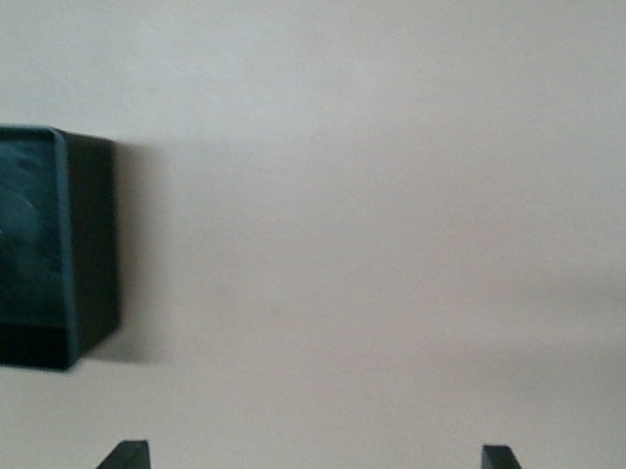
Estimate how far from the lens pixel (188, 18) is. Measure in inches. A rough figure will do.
24
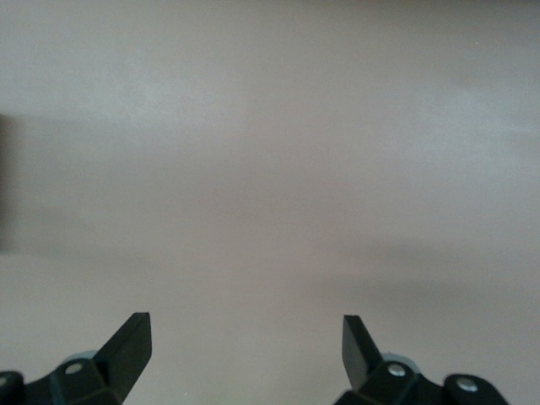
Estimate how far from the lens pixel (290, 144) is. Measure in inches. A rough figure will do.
22
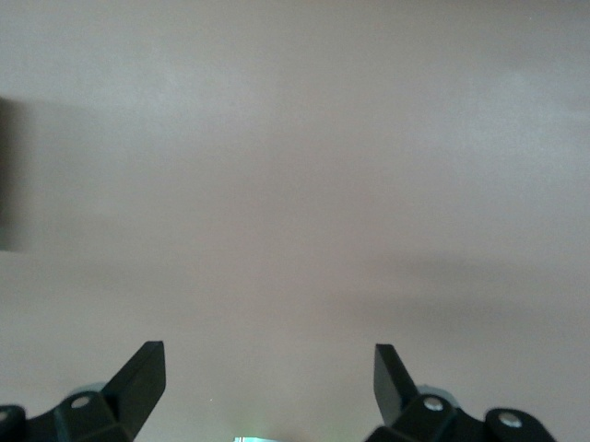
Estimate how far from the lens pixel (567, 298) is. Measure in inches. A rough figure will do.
24
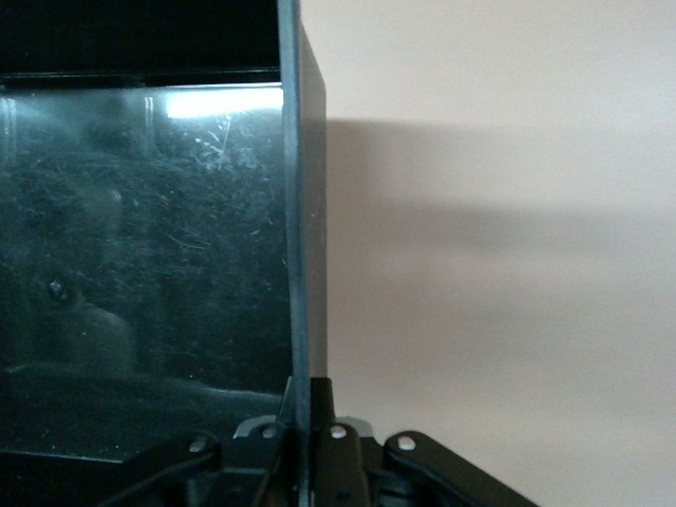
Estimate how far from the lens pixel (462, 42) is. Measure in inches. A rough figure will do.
11
